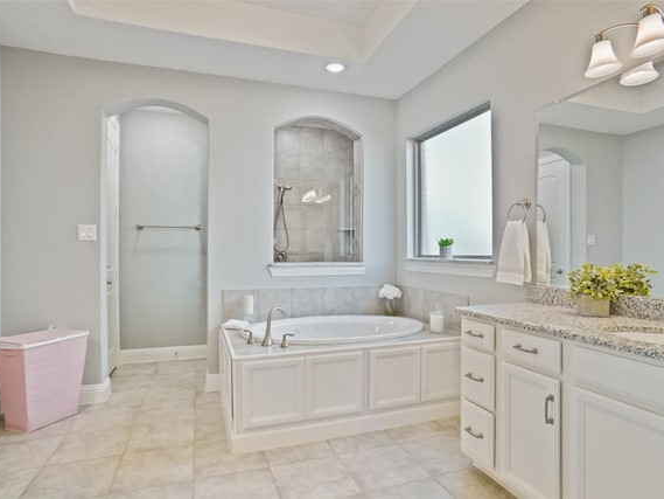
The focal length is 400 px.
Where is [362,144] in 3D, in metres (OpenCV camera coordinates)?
(0.29, -0.99, 3.73)

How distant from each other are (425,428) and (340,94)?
2.82m

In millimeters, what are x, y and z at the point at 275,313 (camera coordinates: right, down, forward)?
(-477, 547, 3398)

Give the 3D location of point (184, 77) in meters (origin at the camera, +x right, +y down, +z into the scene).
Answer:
(-1.17, -1.37, 3.18)

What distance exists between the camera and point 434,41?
265cm

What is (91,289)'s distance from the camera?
2970 millimetres

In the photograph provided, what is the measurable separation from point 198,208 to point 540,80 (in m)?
3.31

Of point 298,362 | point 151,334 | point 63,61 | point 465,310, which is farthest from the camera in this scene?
point 151,334

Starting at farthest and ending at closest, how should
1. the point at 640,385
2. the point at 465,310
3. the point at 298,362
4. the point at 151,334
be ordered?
the point at 151,334 > the point at 298,362 > the point at 465,310 > the point at 640,385

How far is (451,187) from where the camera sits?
3.24 meters

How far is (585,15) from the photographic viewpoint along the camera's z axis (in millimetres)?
1922

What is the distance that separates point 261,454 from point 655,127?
8.11 ft

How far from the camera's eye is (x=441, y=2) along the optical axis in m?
2.24

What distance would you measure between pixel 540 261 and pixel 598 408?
3.21 feet

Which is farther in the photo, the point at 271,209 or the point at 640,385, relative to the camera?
the point at 271,209

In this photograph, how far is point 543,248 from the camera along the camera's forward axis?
2.15 metres

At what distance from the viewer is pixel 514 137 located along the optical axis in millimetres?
2405

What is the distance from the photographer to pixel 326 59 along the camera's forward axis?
2.92 m

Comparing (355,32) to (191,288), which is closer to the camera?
(355,32)

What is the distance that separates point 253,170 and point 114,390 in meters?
2.11

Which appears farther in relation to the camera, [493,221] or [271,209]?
[271,209]

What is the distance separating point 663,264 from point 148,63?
3.44 m

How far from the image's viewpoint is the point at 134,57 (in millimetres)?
2938
